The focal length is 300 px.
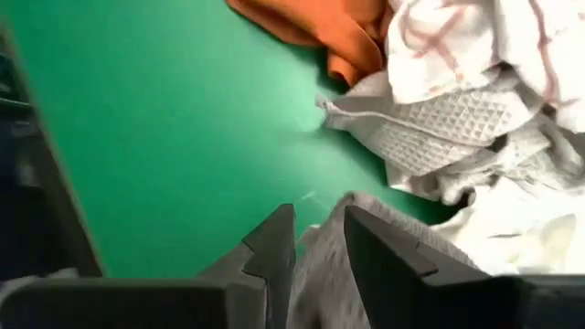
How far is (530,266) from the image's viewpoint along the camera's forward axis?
0.808ft

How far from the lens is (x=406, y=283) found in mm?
63

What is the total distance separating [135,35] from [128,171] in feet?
0.402

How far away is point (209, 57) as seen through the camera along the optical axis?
275 millimetres

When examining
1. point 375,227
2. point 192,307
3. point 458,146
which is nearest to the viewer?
point 192,307

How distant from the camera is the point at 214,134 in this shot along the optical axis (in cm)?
27.7

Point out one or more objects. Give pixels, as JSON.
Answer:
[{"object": "pale grey towel", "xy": [320, 275]}]

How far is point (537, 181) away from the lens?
26.9cm

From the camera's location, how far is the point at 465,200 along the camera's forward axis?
0.896 feet

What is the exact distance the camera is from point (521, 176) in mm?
269

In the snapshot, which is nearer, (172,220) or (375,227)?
(375,227)

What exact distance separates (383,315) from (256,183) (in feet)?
0.718

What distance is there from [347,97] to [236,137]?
0.110 m

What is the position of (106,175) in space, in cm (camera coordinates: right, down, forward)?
(-17.0, 0.9, 26.1)

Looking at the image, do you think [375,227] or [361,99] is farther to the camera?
[361,99]

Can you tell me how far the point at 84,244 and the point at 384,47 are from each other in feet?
1.051

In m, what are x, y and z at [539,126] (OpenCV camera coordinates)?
(0.228, -0.036, 0.276)

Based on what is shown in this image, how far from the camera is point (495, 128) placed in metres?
0.234
